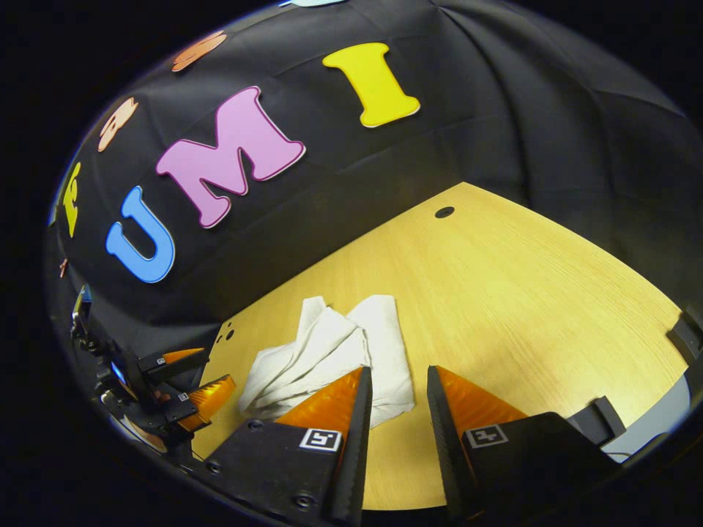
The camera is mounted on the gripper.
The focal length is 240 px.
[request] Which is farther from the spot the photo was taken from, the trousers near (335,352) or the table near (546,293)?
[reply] The trousers
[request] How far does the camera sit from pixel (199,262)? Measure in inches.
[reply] 25.4 in
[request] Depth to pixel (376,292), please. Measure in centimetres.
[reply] 46.4 cm
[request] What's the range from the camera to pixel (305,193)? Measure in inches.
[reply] 23.4 in
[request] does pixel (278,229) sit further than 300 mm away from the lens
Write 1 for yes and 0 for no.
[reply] 1
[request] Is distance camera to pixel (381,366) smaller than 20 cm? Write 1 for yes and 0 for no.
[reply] 0
